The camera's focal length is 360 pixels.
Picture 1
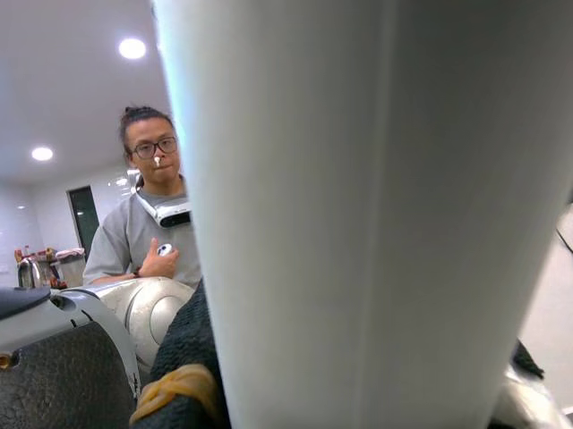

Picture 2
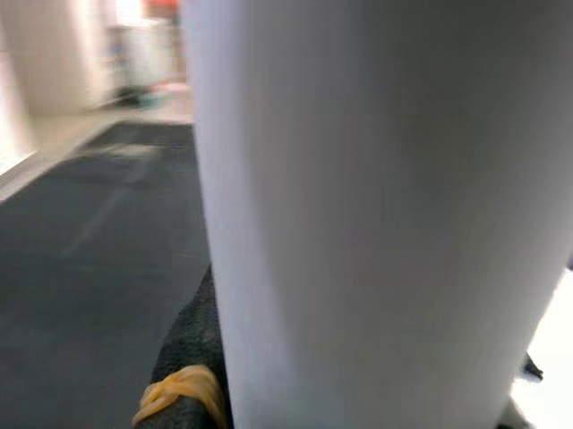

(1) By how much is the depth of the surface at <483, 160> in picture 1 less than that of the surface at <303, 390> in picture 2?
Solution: 22 millimetres.
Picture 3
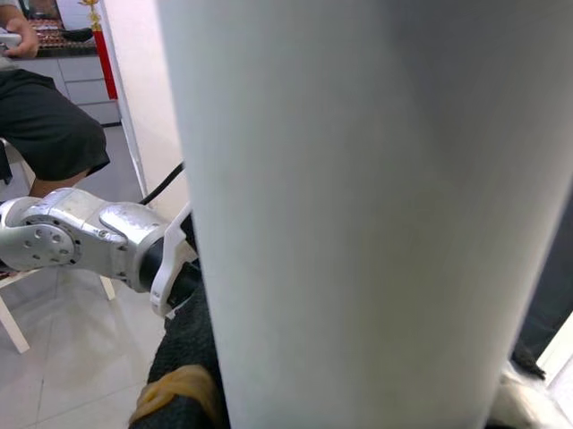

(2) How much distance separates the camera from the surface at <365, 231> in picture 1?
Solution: Roughly 44 millimetres.
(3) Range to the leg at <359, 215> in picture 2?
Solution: Roughly 47 millimetres.
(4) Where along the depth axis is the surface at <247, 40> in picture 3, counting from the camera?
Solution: Roughly 43 millimetres.
